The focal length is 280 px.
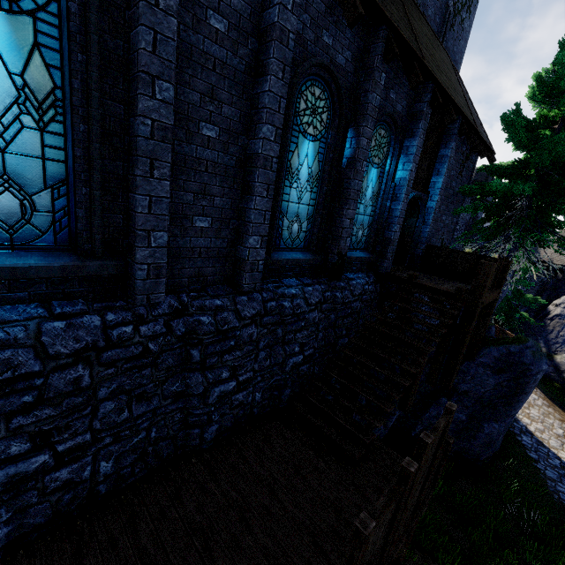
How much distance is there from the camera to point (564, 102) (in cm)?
1041

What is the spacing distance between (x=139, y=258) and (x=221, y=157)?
7.43 feet

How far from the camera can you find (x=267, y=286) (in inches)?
255

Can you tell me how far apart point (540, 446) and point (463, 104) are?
16.8 metres

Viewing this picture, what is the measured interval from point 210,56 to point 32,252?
12.5 feet

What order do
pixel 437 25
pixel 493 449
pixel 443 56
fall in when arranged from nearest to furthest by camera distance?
pixel 443 56 → pixel 493 449 → pixel 437 25

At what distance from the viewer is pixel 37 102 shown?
329cm

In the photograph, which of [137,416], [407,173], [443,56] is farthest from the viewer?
[443,56]

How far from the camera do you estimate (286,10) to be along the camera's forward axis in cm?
452

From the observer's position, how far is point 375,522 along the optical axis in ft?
7.86

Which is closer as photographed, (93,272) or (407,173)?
(93,272)

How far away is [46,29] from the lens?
317 centimetres

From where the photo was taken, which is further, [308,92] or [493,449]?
[493,449]

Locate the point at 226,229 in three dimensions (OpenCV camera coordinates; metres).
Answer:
(-1.08, -1.03, 5.45)

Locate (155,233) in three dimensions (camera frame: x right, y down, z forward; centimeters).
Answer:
(-186, -72, 414)

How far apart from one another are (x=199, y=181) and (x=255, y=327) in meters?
2.99

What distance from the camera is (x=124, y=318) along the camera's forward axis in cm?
426

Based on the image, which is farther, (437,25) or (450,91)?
(437,25)

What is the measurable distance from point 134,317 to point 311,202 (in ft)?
15.4

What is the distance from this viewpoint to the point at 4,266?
10.9 feet

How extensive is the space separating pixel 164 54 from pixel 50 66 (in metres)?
1.29

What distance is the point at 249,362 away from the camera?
5.96m

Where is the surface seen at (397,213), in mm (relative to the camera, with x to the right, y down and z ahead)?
(3798, -2284, 9312)
